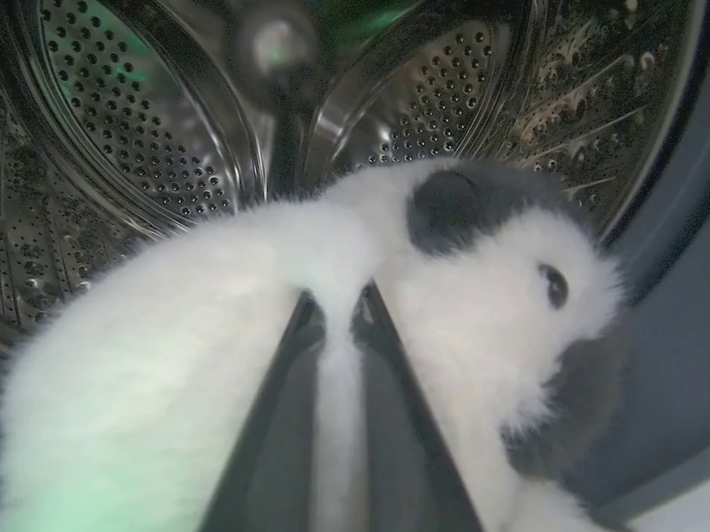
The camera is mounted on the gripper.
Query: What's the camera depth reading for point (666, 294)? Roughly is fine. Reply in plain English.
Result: I'd say 12 cm.
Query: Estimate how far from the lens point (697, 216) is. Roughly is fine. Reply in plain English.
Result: Its depth is about 12 cm.
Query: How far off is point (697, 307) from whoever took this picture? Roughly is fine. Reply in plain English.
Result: Estimated at 11 cm.
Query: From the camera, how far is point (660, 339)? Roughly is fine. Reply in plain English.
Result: The camera is 12 cm from point (660, 339).
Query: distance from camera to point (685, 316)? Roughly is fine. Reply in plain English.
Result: Around 12 cm.
